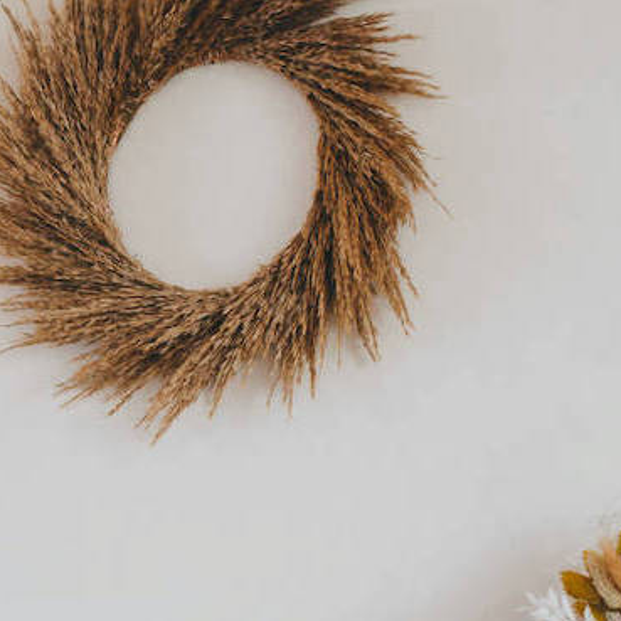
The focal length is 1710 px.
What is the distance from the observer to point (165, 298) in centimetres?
204

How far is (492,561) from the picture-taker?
1914mm

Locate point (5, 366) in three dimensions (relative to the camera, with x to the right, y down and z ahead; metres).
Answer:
(-0.38, 0.07, 2.13)

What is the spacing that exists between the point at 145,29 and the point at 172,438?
1.65ft

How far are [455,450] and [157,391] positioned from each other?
38 cm

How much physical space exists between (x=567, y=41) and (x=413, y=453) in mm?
508

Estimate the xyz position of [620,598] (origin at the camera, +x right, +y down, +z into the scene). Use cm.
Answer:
(30, 28, 167)

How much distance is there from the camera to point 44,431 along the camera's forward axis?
210 centimetres

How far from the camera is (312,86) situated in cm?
207

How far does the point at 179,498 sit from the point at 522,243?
0.51 meters

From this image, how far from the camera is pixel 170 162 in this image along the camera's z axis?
212 centimetres

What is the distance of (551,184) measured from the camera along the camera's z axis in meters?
1.98

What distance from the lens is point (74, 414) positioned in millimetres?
2095

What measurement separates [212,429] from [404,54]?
1.64ft

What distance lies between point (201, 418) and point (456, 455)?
0.32 metres

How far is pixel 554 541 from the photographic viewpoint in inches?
74.7

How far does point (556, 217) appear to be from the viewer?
197 centimetres

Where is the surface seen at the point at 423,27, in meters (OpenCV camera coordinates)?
(0.13, -0.33, 2.05)
